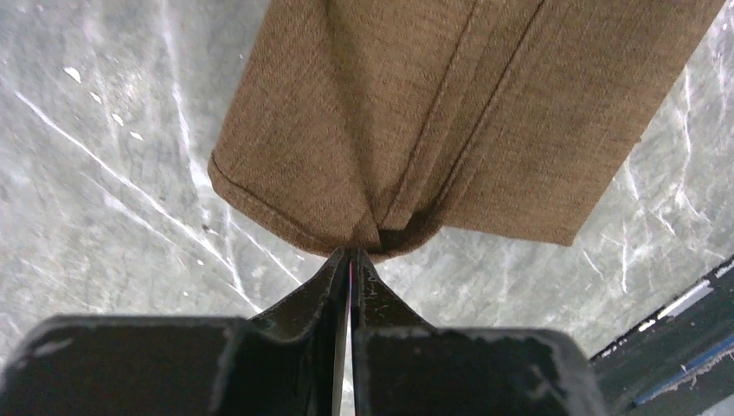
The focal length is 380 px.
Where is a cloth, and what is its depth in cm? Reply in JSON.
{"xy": [429, 114], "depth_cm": 14.6}
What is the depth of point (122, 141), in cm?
15.7
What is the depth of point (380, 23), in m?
0.134
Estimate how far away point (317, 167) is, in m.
0.144
